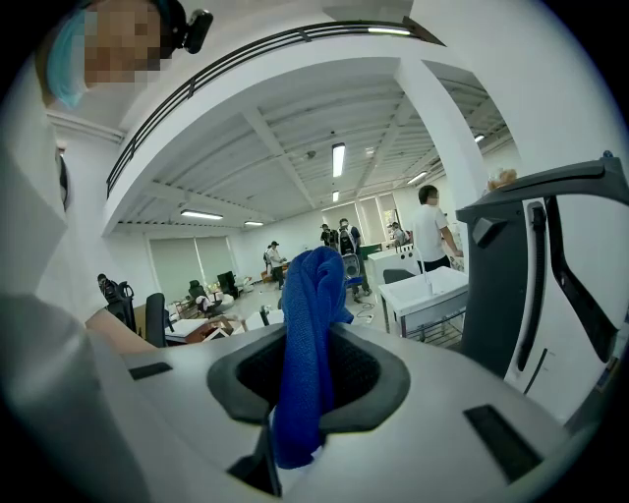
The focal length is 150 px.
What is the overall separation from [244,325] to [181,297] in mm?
4315

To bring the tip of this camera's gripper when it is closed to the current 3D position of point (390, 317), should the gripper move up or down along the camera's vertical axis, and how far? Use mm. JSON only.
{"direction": "down", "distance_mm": 898}

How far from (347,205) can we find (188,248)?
18.263ft

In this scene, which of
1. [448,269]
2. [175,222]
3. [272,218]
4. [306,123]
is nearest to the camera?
[448,269]

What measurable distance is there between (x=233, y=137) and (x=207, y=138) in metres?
0.324

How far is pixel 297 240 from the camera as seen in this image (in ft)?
16.589

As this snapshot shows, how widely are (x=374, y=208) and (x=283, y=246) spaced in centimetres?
348.7

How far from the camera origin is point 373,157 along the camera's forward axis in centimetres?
301.3

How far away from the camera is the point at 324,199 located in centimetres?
479.7

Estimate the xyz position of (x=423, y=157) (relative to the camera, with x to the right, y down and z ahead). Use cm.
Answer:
(309.8, -253.8, 320.3)

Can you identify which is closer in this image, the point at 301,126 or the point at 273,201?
the point at 301,126

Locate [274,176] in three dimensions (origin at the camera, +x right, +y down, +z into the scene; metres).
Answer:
(-0.801, -1.519, 2.910)

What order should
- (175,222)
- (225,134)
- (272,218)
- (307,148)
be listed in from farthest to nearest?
(272,218) > (175,222) > (307,148) > (225,134)

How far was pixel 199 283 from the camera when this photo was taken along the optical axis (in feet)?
11.279

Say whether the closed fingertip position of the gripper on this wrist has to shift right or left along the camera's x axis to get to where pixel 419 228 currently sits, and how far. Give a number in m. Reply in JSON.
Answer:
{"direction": "right", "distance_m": 1.273}

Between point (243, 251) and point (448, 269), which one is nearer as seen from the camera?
point (448, 269)

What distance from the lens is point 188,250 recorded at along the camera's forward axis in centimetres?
400.0

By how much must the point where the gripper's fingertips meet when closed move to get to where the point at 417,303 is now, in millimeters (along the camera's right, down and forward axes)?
(667, 295, 684)

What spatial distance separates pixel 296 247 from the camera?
5.063 m

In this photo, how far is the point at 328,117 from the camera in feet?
5.256

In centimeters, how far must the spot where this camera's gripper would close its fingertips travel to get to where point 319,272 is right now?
3.7

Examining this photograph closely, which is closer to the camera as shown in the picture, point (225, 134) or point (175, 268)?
point (225, 134)

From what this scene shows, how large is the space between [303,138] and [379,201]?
3.894 m

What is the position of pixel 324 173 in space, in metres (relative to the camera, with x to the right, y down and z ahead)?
(0.300, -1.835, 3.408)

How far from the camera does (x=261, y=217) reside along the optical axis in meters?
4.894

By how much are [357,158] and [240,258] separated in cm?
496.1

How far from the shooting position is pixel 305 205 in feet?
15.746
